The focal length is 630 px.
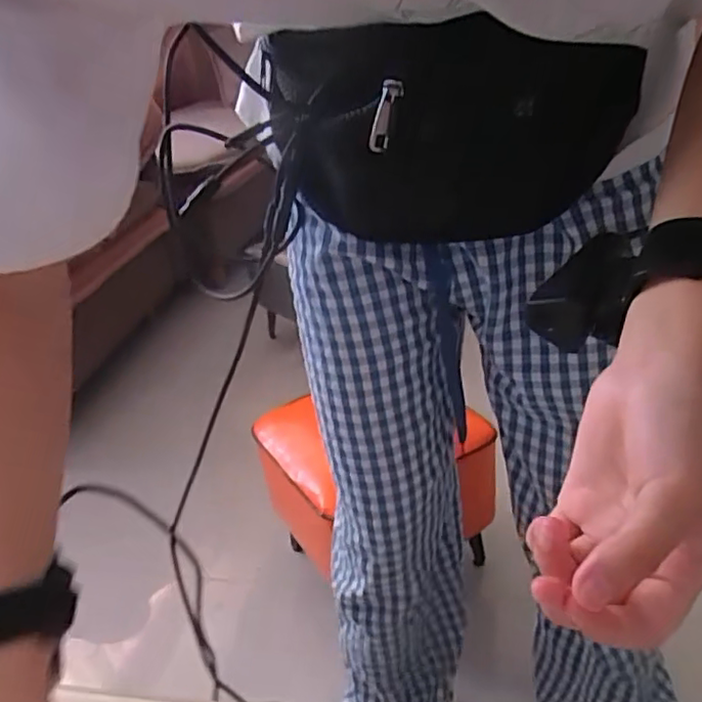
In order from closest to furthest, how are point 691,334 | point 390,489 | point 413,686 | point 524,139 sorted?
1. point 691,334
2. point 524,139
3. point 390,489
4. point 413,686

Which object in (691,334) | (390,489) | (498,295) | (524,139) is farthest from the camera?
(390,489)

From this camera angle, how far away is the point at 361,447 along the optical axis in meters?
0.522

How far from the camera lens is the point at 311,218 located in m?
0.466

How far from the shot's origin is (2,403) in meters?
0.287

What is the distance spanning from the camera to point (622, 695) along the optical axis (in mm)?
612

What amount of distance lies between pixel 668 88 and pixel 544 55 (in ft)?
0.368

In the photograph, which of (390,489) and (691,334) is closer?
(691,334)

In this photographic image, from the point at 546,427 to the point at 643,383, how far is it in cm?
28.6

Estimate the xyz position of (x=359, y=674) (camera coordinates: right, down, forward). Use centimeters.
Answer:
(1.0, 35.7, 69.3)

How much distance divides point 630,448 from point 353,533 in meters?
0.368

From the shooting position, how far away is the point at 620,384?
0.264m

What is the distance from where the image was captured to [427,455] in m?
0.539

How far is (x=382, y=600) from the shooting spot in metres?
0.621

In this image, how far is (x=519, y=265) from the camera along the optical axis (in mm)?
467

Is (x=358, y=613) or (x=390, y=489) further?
(x=358, y=613)

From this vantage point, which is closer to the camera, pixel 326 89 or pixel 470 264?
pixel 326 89

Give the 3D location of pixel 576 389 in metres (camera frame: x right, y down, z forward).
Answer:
(0.173, 0.029, 0.479)

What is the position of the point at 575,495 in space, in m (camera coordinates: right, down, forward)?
(0.100, 0.065, 0.280)

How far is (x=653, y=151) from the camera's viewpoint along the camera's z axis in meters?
0.430

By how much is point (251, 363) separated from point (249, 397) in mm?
102

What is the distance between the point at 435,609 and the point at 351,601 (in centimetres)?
13.2

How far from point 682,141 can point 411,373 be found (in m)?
0.253
